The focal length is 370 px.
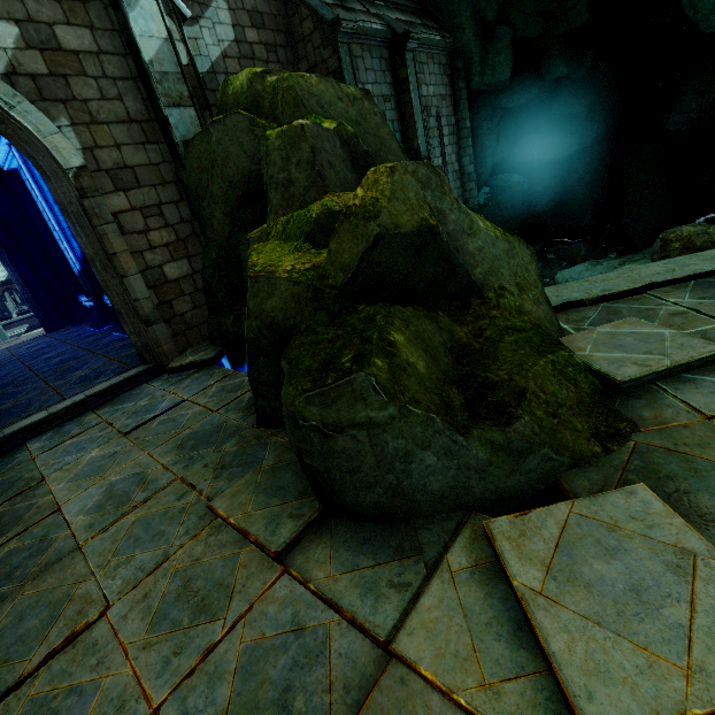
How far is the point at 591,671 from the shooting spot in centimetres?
152

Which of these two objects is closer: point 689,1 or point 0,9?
point 0,9

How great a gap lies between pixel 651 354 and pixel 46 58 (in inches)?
346

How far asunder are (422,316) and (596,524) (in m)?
1.89

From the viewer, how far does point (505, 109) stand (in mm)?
15969

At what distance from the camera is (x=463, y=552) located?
7.60 ft

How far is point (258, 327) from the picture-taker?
152 inches

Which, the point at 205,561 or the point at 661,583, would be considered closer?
the point at 661,583

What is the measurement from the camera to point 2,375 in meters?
9.52

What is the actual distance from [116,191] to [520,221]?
21.0 metres

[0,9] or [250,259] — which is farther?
[0,9]

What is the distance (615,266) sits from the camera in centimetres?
1293

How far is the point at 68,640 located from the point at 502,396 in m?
3.42

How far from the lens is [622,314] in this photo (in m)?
4.48

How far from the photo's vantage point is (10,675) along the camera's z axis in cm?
230

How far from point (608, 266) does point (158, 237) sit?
46.3ft

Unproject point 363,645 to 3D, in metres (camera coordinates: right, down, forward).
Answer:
(0.03, 1.57, 2.01)

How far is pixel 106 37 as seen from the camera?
596cm

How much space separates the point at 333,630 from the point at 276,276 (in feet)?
9.76

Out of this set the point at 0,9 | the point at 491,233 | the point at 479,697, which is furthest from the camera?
the point at 0,9

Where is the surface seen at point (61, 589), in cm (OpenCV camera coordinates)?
(-228, 179, 283)

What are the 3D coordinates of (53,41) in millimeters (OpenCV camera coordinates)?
(-4570, -4744, 5510)

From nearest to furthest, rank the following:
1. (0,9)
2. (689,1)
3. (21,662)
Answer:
(21,662)
(0,9)
(689,1)
